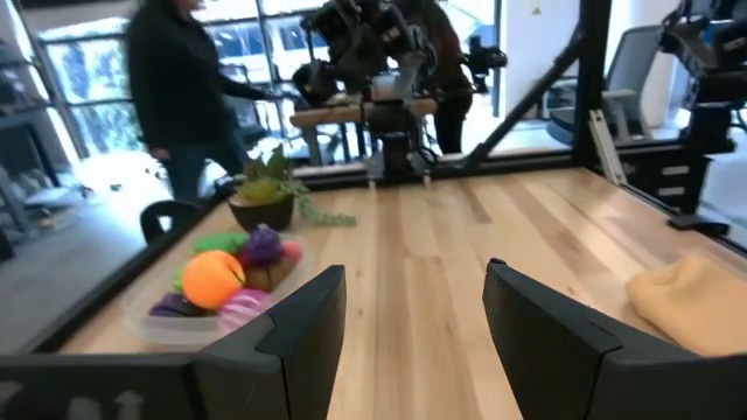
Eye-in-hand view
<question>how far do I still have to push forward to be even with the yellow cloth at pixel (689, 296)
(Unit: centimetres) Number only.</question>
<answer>18.1</answer>
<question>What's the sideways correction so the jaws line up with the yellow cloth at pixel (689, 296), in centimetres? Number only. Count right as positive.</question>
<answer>25.6</answer>
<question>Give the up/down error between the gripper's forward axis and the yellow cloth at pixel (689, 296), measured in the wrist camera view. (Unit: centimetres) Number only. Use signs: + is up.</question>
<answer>-12.0</answer>
